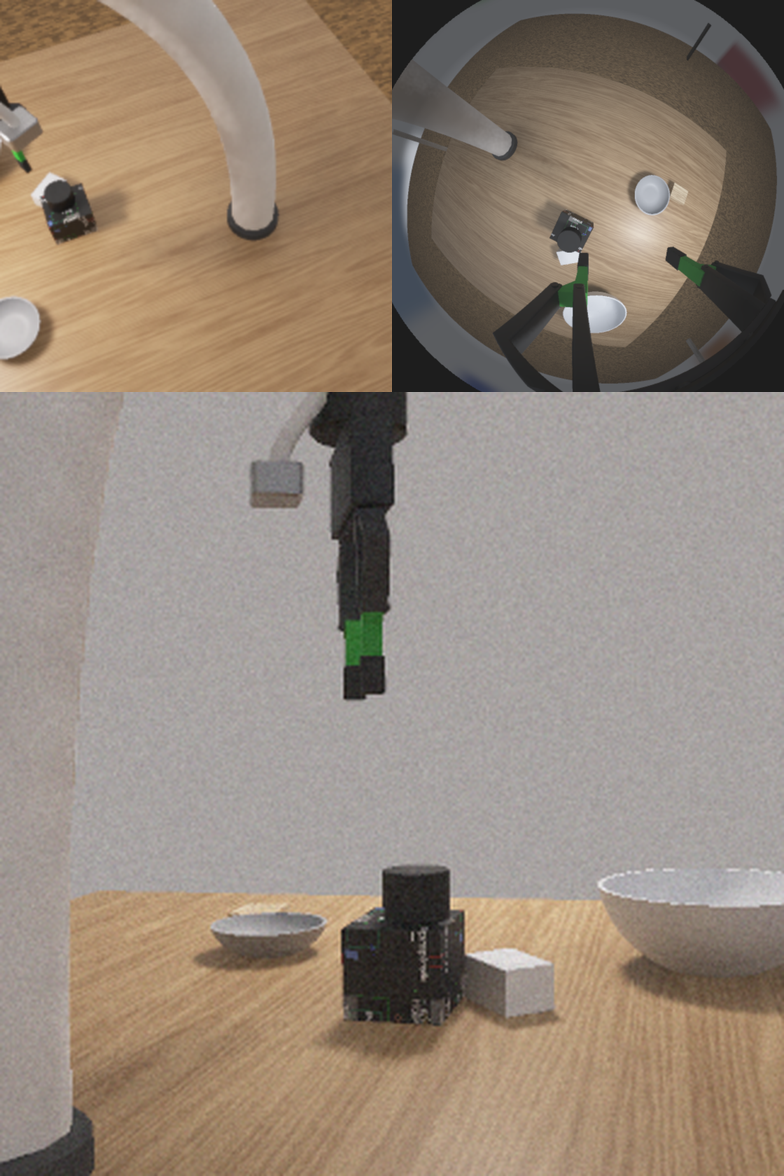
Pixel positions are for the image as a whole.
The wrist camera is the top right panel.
According to the wrist camera, the box located at (573,223) sits relative to the claw's center line at 0.3 inches up.
To be level with the box located at (573,223), the gripper must still advance 6.0 inches.
Before approaching the bowl located at (652,195), the arm must first move 4.8 inches to the right and 2.7 inches up.
With respect to the gripper tips, the lateral displacement of the block located at (567,257) is 3.7 inches to the left.
